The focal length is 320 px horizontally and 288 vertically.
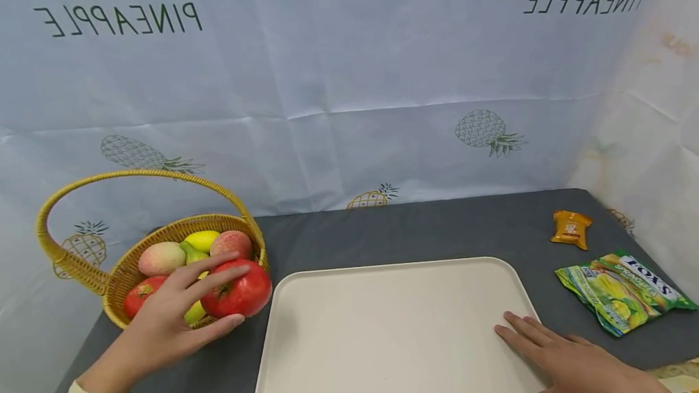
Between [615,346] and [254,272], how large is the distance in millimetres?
538

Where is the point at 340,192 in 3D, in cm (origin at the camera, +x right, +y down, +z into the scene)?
(-1.9, -1.0, 69.7)

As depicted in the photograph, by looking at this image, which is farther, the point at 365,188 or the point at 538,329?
the point at 365,188

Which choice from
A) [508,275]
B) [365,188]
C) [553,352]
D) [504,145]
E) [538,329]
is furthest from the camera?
[365,188]

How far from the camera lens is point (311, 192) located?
670mm

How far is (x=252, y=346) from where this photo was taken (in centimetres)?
49.0

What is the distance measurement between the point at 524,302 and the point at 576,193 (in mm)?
377

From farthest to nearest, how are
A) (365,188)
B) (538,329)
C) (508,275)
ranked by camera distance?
(365,188), (508,275), (538,329)

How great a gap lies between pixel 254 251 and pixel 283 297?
128mm

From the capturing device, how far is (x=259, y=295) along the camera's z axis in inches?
15.64

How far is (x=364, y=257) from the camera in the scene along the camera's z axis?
619mm

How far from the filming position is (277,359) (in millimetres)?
486

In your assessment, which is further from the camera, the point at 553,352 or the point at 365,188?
the point at 365,188

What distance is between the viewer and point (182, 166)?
613 mm

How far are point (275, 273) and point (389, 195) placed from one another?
29.9cm

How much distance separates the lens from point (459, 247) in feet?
1.998

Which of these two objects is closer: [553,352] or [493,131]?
[553,352]

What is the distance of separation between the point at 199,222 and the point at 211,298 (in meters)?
0.303

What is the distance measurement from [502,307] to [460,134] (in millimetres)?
350

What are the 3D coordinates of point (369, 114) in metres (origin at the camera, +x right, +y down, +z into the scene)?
(0.036, -0.160, 0.557)

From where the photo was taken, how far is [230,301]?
0.385 m

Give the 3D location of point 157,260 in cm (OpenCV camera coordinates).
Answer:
(-33.2, 12.4, 57.7)

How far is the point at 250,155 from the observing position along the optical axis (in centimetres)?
59.7
